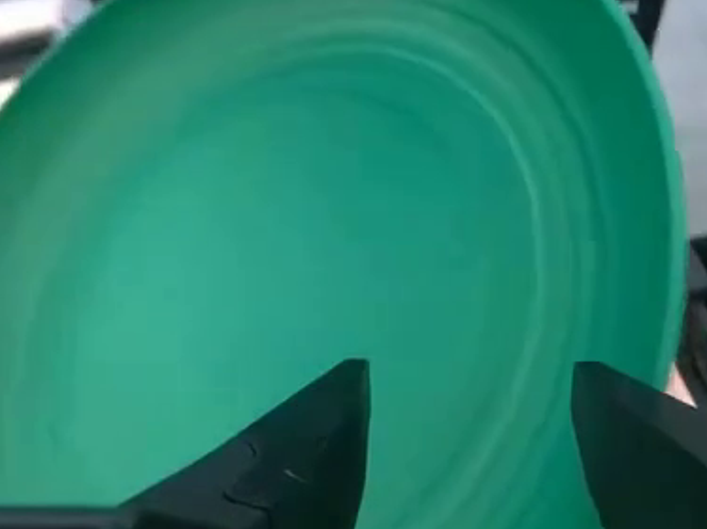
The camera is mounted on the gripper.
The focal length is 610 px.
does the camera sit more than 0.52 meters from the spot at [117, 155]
No.
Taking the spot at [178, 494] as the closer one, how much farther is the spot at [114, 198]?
It's 0.195 meters deeper.
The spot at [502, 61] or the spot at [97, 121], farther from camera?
Probably the spot at [97, 121].
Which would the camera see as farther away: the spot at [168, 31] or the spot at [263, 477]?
The more distant is the spot at [168, 31].
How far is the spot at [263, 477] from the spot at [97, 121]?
It comes to 0.228 meters.
